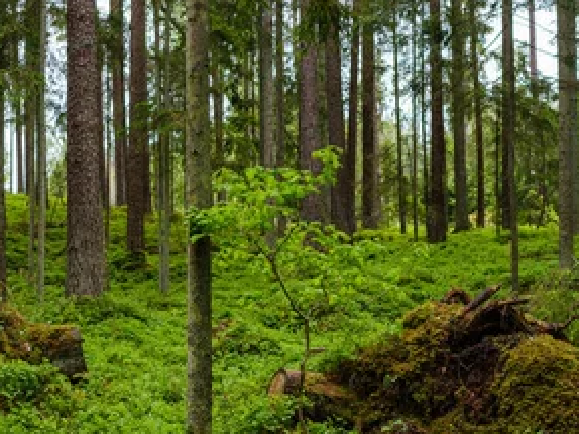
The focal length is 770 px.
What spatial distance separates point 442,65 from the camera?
63.9 ft

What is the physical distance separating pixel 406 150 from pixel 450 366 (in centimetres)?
3328

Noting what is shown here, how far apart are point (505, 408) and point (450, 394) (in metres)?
0.54

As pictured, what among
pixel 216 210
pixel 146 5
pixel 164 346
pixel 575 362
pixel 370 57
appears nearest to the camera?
pixel 216 210

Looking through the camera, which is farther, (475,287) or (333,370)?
(475,287)

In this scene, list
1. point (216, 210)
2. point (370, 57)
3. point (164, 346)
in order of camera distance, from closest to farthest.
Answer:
point (216, 210) → point (164, 346) → point (370, 57)

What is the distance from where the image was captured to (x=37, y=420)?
21.4 feet

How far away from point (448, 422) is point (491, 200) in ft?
97.7

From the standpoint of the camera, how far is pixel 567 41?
1393cm

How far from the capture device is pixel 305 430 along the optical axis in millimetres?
6081

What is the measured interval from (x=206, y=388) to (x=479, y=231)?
62.5 ft

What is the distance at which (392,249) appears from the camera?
6505 mm

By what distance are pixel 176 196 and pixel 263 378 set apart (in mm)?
29889

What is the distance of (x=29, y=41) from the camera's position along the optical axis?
49.0ft

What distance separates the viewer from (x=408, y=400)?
23.2ft

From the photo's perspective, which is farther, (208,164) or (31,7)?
(31,7)

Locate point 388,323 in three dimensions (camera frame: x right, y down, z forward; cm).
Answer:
(164, 179, 1279)

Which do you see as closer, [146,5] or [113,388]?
[113,388]

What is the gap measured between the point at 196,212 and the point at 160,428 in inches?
78.3

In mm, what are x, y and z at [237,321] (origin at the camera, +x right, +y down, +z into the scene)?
(-823, 1643, 11853)

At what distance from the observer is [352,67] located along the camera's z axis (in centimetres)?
2435

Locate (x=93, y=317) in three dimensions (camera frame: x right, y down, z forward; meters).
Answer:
(-3.17, 1.63, 12.12)

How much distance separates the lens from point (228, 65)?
17.4 metres
